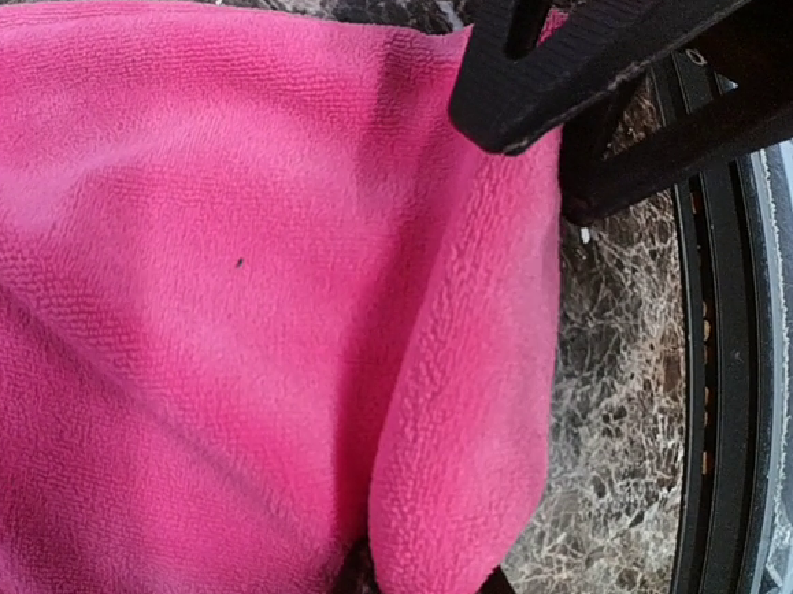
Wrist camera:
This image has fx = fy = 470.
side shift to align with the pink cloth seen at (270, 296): left by 3.1 centimeters
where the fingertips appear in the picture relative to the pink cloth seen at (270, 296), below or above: below
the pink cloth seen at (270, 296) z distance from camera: 9.2 centimeters
